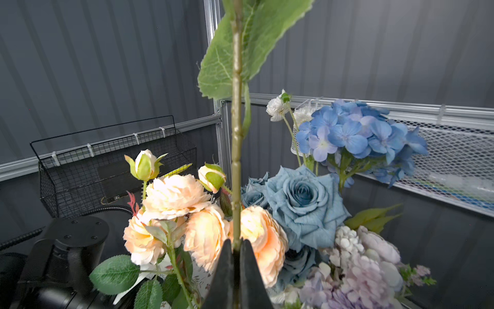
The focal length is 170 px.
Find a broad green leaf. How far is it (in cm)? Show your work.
Pixel: (114, 276)
Edges: (106, 259), (125, 290)
Size in the image = √((125 − 106)² + (290 − 259)²) = 36 px
True size ≈ 3.9 cm
Depth = focal length × true size ÷ size in the image = 170 × 3.9 ÷ 36 = 18.4 cm
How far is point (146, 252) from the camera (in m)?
0.203
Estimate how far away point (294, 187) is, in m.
0.207
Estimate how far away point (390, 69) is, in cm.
36.7
